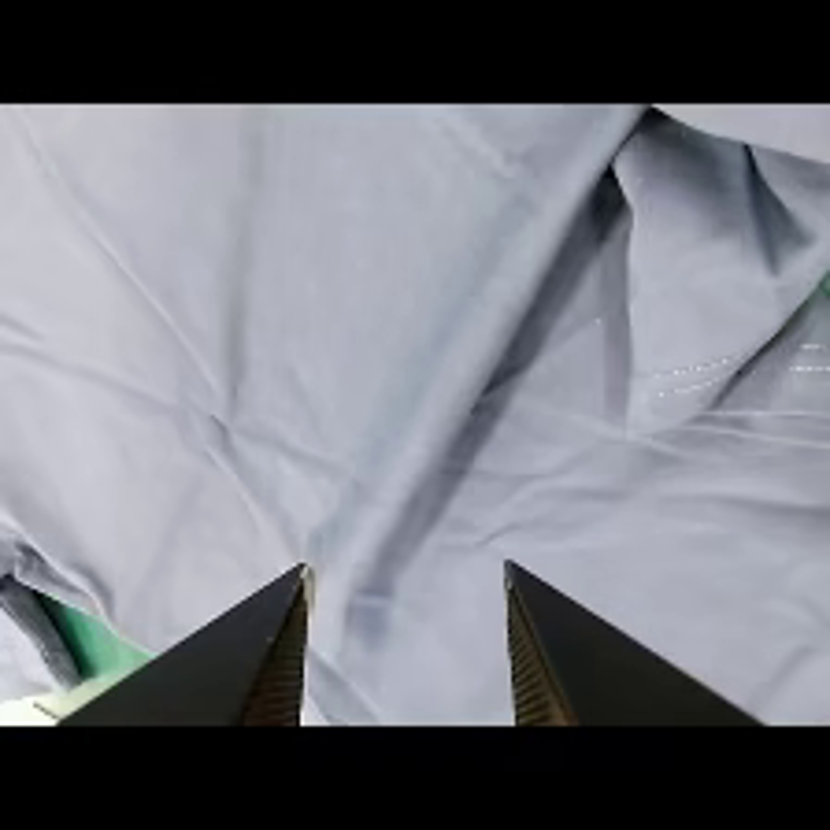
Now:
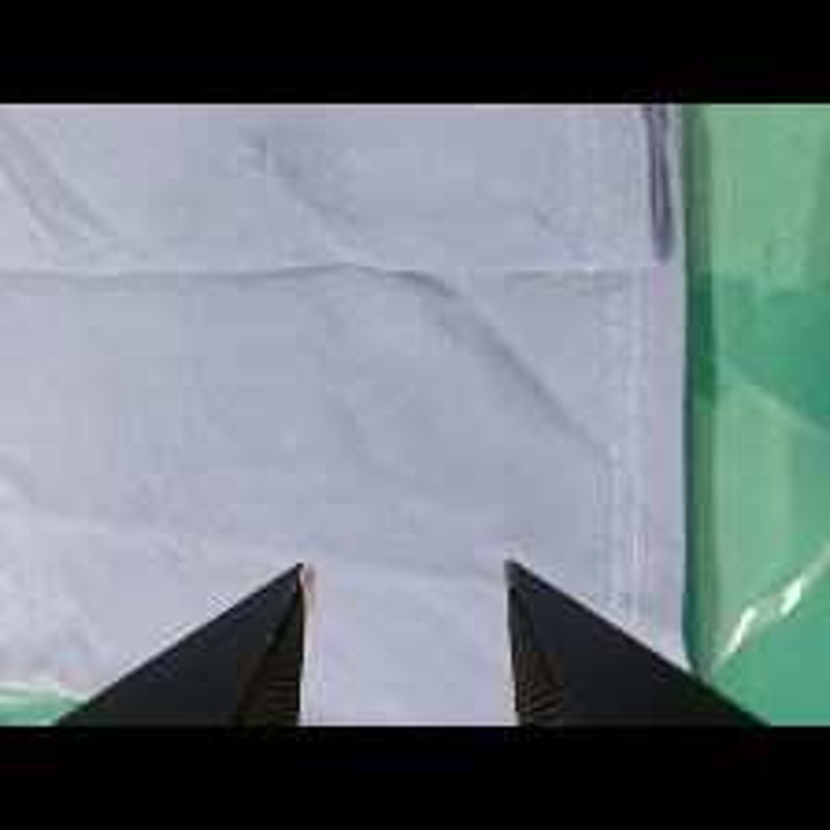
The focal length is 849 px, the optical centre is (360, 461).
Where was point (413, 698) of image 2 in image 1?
hidden
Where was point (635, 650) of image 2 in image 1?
on the gripper
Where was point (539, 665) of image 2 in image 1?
on the gripper
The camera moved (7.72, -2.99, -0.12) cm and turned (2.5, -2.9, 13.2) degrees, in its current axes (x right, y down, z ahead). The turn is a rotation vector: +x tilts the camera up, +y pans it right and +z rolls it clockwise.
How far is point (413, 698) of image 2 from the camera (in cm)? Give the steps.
Match in image 1: hidden, so can't triangulate
Depth by eye ≈ 32.8 cm
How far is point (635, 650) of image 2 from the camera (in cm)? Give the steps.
Match in image 1: it moves with the camera, so can't triangulate
Depth by eye ≈ 13.0 cm
